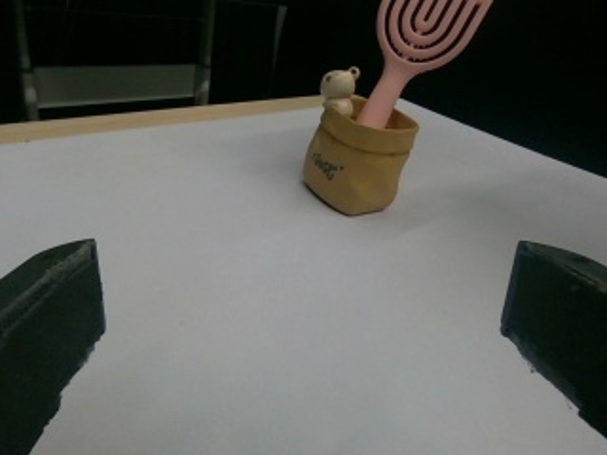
depth reading for the point at [73, 158]:
332 mm.
range to the point at [219, 163]:
381 mm.
the point at [135, 249] distance to camera:
255 mm.
the point at [18, 35] depth estimate:
1306 mm.
the point at [238, 220] behind the point at [27, 416] (depth):
247 mm.
the point at [192, 416] range from camera:
175 mm.
